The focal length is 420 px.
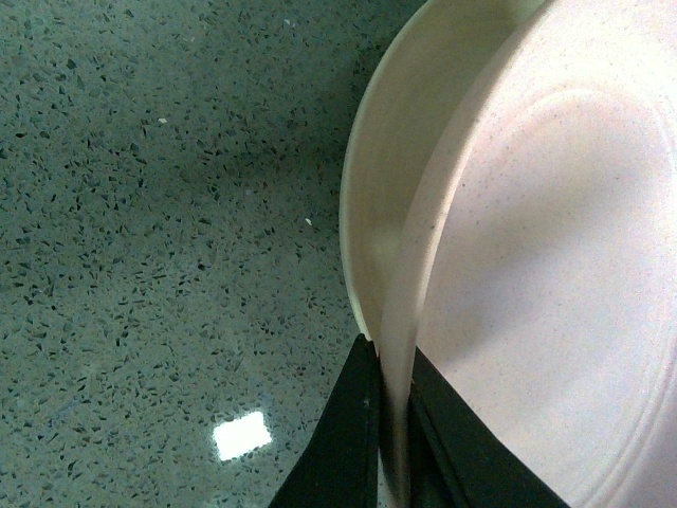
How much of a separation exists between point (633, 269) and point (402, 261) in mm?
131

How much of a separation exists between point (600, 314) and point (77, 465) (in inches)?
7.64

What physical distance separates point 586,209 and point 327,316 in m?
0.11

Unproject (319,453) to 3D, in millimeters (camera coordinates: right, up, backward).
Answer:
(-3, -30, -64)

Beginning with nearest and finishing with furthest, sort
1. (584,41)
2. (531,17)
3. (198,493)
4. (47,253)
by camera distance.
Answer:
1. (531,17)
2. (584,41)
3. (47,253)
4. (198,493)

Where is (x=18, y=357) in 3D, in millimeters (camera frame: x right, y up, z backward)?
(-103, -31, -135)

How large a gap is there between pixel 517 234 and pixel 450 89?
84mm

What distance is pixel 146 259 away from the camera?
149 mm

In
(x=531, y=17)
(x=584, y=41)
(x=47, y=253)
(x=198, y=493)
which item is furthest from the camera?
(x=198, y=493)

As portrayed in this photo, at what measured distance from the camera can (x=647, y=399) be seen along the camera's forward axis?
17.5 cm

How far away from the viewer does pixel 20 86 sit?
132 mm

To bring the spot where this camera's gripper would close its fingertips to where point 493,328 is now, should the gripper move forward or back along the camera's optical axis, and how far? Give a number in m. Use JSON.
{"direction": "forward", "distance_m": 0.026}

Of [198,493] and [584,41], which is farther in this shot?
[198,493]

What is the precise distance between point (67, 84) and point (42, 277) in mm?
64

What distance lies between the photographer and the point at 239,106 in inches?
6.35

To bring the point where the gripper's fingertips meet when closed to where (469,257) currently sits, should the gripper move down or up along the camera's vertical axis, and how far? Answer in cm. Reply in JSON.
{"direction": "up", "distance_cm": 2.2}

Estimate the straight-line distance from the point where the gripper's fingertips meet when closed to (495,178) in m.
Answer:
0.06

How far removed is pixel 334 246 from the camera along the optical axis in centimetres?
18.0

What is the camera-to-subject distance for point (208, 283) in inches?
6.26

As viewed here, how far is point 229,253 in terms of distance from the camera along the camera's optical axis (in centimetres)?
16.2

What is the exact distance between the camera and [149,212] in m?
0.15

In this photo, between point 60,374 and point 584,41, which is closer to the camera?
point 584,41

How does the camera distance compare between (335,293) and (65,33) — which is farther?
(335,293)

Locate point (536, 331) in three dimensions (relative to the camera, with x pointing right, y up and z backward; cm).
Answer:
(6.6, -2.4, -13.9)

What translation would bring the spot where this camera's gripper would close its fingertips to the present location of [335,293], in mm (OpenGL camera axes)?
(-10, 7, -80)

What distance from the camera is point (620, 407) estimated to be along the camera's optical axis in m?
0.17

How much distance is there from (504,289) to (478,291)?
0.01 m
